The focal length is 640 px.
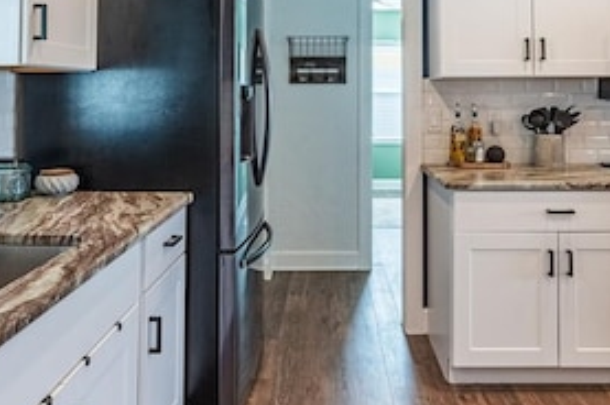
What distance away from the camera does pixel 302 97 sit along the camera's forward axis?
4760mm

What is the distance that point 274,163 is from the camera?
15.9ft

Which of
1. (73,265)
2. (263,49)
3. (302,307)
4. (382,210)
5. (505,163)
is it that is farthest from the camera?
(382,210)

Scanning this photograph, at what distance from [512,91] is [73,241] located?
249 centimetres

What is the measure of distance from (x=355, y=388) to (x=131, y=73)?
64.8 inches

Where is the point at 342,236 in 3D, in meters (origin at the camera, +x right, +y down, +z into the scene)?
(0.29, 0.24, 4.90)

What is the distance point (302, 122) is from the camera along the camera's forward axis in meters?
4.77

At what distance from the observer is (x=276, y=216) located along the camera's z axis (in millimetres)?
4939

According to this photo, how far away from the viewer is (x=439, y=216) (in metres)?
3.12

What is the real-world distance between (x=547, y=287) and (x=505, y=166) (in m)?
0.69

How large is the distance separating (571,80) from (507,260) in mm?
1154

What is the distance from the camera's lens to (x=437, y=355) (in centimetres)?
323

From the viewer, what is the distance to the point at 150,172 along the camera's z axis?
93.8 inches

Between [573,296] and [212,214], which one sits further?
[573,296]

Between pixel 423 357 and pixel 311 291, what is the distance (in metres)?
1.28

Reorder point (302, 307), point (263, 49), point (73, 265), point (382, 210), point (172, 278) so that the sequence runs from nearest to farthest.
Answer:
1. point (73, 265)
2. point (172, 278)
3. point (263, 49)
4. point (302, 307)
5. point (382, 210)

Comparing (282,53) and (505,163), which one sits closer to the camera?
(505,163)

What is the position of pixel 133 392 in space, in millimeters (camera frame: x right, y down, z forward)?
(-479, 523, 1902)

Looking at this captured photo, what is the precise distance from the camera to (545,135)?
10.8ft

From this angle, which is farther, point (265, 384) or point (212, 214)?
point (265, 384)

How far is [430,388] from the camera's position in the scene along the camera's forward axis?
9.60 ft

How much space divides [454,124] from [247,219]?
1.39m

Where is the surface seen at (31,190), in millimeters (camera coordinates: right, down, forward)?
(-964, -53, 2318)
